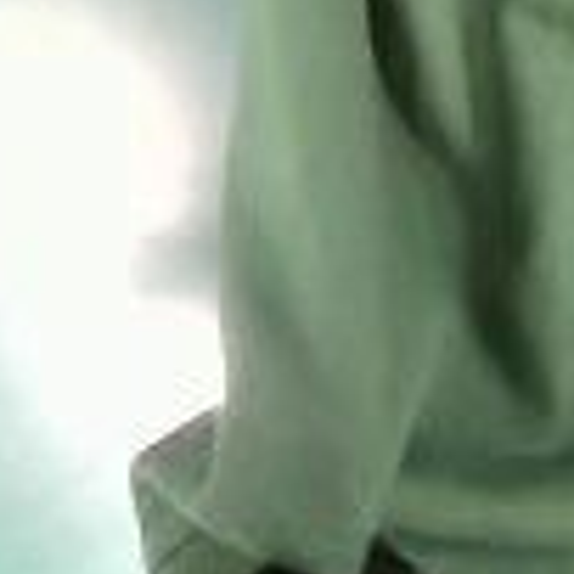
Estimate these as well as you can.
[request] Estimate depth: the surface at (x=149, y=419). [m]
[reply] 0.272m
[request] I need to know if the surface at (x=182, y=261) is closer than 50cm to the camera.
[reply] yep
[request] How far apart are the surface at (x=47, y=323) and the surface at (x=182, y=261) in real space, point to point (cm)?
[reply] 3.0cm
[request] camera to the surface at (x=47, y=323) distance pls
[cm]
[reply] 26.9cm
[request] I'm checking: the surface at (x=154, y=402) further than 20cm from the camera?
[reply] yep
